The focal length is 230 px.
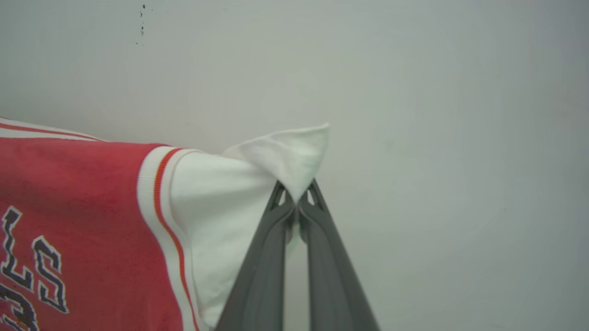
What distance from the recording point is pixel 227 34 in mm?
230

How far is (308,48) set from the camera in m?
0.23

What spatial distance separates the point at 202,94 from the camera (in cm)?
23.4

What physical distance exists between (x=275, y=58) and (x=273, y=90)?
0.109 feet

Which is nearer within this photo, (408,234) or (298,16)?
(298,16)

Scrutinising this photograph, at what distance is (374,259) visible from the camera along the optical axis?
0.27 meters

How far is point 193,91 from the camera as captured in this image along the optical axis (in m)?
0.24

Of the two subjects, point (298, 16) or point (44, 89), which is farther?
point (44, 89)

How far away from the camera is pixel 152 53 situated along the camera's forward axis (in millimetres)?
241

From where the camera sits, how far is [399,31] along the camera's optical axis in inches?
8.73

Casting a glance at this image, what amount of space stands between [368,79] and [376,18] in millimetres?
59

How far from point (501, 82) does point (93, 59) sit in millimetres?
447

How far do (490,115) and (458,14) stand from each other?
0.11m

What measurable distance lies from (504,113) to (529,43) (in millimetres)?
73

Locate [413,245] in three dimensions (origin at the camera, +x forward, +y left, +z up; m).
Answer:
(0.259, -0.142, -0.097)

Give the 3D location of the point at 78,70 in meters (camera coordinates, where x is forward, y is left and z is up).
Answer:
(0.248, 0.248, 0.108)

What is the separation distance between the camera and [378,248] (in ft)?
0.85

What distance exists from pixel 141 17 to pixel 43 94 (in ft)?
0.52

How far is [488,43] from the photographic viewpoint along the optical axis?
219 millimetres

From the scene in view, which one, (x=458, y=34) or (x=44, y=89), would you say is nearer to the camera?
(x=458, y=34)

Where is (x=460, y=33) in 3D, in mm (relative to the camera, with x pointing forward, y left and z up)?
(220, -170, 131)
